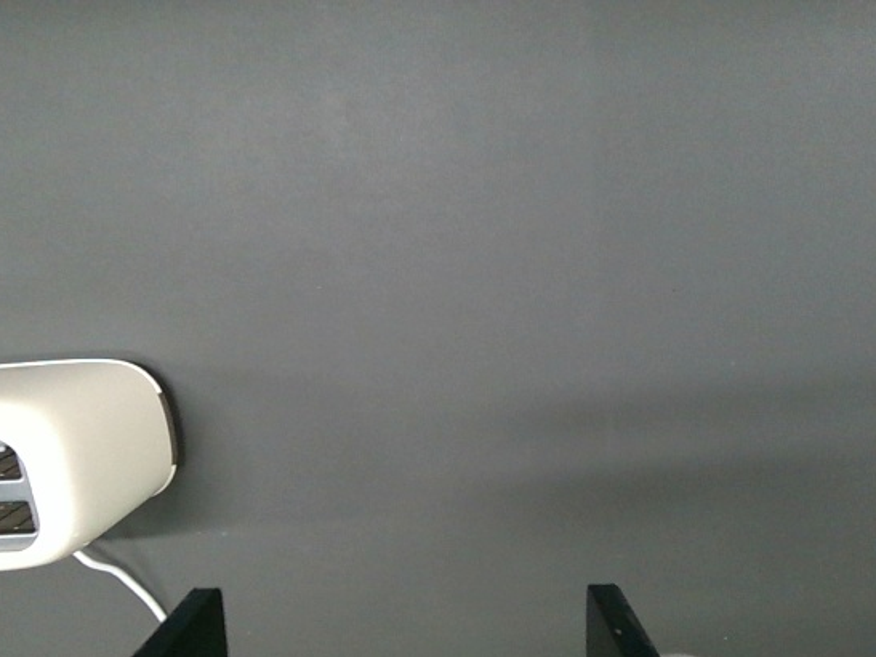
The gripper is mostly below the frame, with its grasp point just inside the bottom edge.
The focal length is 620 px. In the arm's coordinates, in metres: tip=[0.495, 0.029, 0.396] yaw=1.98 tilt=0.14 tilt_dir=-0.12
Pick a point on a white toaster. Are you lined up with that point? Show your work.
White toaster: at (42, 471)
Where the gripper would land: (466, 367)
Error right in the image ≈ -0.293 m
Error up in the image ≈ -0.045 m
Image right, in the arm's axes = (cos(yaw), sin(yaw)) = (cos(1.98), sin(1.98)) = (-0.398, 0.917)
Image up, in the arm's axes = (-sin(yaw), cos(yaw)) = (-0.917, -0.398)
Move = error right * image right + error up * image up = -0.293 * (-0.398, 0.917) + (-0.045) * (-0.917, -0.398) = (0.158, -0.251) m
New position = tip + move = (0.495, 0.029) + (0.158, -0.251) = (0.653, -0.222) m
Length of the move = sqrt(0.158^2 + (-0.251)^2) = 0.297 m
Lined up (within 0.02 m)? 0.297 >= 0.02, so no
